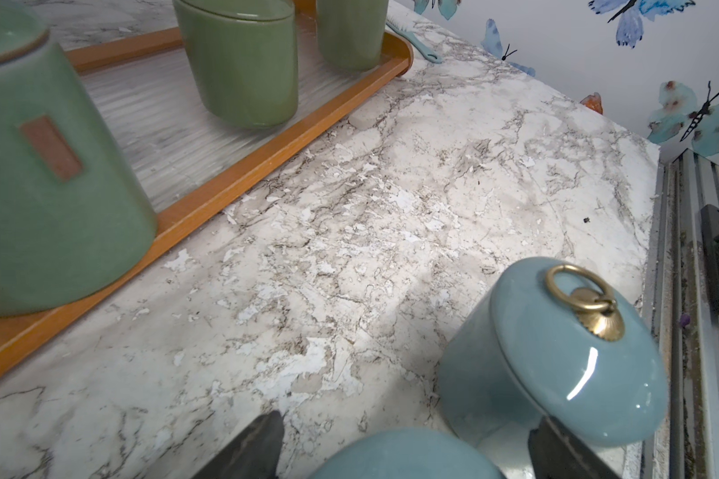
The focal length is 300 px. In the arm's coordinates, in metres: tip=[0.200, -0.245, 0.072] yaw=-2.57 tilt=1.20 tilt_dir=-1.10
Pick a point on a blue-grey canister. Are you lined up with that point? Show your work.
Blue-grey canister: pixel (552, 349)
Going straight down, the gripper lands at: (372, 463)
Error right in the image: about 0.048 m
Error up in the image: about 0.020 m
Image right, in the arm's axes = (cos(yaw), sin(yaw)) = (cos(-2.57), sin(-2.57)) = (-0.841, -0.541)
Image up, in the arm's axes = (-sin(yaw), cos(yaw)) = (0.541, -0.841)
Move = error right * image right + error up * image up = 0.048 * (-0.841, -0.541) + 0.020 * (0.541, -0.841) = (-0.030, -0.043) m
Goal = tip + move = (0.200, -0.245) + (-0.030, -0.043) = (0.170, -0.288) m
Distance to move = sqrt((-0.030)^2 + (-0.043)^2) = 0.052 m
Lined up (within 0.02 m)? 0.052 >= 0.02, so no
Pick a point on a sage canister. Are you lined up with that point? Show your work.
Sage canister: pixel (351, 6)
Going straight down, the gripper lands at: (372, 463)
Error right in the image: about -0.057 m
Error up in the image: about 0.335 m
Image right, in the arm's axes = (cos(yaw), sin(yaw)) = (cos(-2.57), sin(-2.57)) = (-0.841, -0.541)
Image up, in the arm's axes = (-sin(yaw), cos(yaw)) = (0.541, -0.841)
Move = error right * image right + error up * image up = -0.057 * (-0.841, -0.541) + 0.335 * (0.541, -0.841) = (0.229, -0.251) m
Goal = tip + move = (0.200, -0.245) + (0.229, -0.251) = (0.429, -0.496) m
Distance to move = sqrt(0.229^2 + (-0.251)^2) = 0.340 m
Lined up (within 0.02 m)? 0.340 >= 0.02, so no
